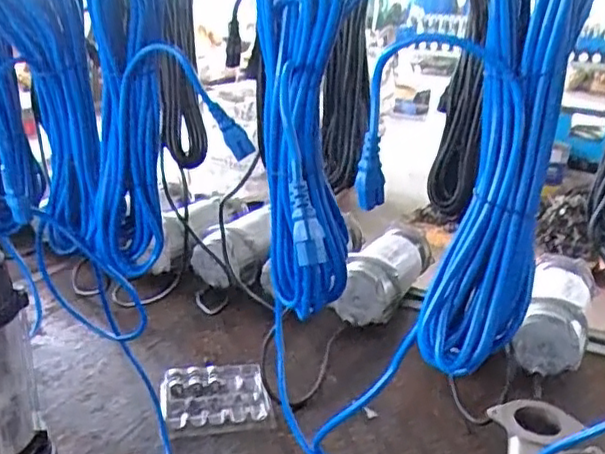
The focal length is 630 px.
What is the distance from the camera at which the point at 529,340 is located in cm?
107.1

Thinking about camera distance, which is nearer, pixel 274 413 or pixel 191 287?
pixel 274 413

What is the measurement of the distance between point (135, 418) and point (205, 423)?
111 mm

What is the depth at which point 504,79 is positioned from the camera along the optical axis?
480 millimetres

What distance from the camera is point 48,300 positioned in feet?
4.11

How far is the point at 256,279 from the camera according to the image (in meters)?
1.32

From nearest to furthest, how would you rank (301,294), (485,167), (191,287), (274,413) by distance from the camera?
(485,167) < (301,294) < (274,413) < (191,287)

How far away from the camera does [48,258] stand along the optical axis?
1.41 metres

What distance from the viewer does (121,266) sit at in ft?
2.57

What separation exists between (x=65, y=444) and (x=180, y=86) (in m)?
0.55

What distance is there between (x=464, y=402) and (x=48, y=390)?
69.9cm

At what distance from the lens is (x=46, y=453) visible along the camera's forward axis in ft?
2.49

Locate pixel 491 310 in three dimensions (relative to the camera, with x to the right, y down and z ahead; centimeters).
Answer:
(15.6, 6.9, 52.2)

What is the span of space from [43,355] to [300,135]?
769mm

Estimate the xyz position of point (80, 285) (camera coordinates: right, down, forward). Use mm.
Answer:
(-458, 121, 1302)

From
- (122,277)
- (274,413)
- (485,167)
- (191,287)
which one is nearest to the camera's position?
(485,167)

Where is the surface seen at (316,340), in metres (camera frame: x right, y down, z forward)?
(0.027, 0.216, 1.204)

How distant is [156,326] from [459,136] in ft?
2.47

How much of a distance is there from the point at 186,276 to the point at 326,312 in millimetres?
339

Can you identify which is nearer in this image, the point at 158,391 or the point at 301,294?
the point at 301,294

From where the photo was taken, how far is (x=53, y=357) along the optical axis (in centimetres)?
112.7

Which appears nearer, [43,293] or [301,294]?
[301,294]

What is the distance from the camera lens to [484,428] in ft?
3.08
